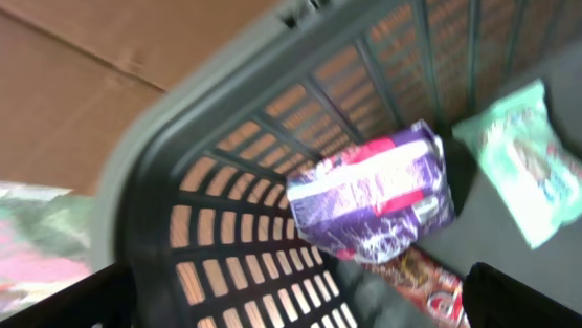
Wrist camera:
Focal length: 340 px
Find the distance between the point at (519, 212) and the camera. I need it in centimeters. No need to be exact. Format: JSON
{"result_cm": 30}
i need the depth for the point at (251, 112)
I need it in centimeters. No need to be exact. Format: JSON
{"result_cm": 19}
Report the depth value at the point at (476, 49). I need it in centimeters. No need to be exact. Format: JSON
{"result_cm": 25}
Need depth of the point at (530, 192) from the camera. I need it in centimeters. No need to be exact. Format: JSON
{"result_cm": 29}
I'm wondering how far the point at (476, 49) is from the point at (530, 192). I need it in centimeters. No need to be exact. Format: JSON
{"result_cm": 14}
Camera distance of the point at (16, 25)? I need it in centimeters. No need to be exact. Format: JSON
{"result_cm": 28}
Find the distance between the point at (297, 192) and the point at (251, 112). I need it in centimeters. No need to be exact. Format: JSON
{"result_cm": 9}
From this vantage point, how far off is the point at (567, 36)? I need it in centimeters. No need to be exact. Format: JSON
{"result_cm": 30}
